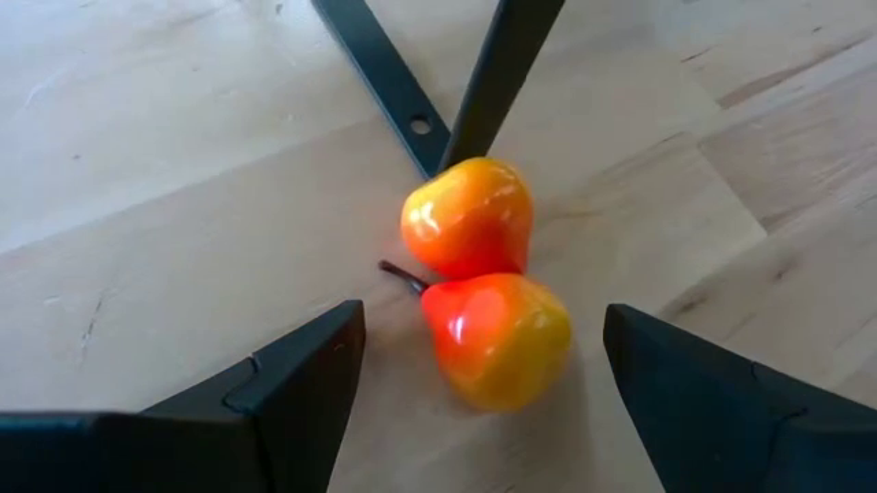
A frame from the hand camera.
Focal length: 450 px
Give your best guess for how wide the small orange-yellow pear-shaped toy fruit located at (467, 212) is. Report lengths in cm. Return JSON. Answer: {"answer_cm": 3.1}
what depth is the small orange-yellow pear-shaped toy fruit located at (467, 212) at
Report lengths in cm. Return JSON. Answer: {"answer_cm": 9.8}
